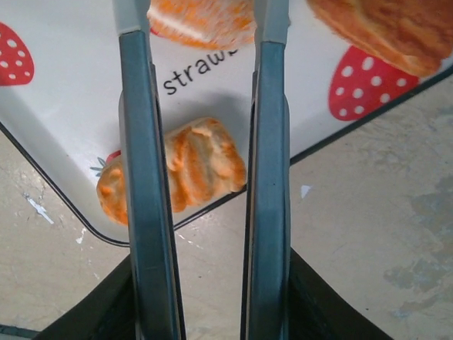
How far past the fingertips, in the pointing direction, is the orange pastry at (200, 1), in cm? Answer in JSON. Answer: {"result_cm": 15.0}
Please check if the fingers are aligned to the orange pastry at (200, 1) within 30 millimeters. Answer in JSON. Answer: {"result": false}
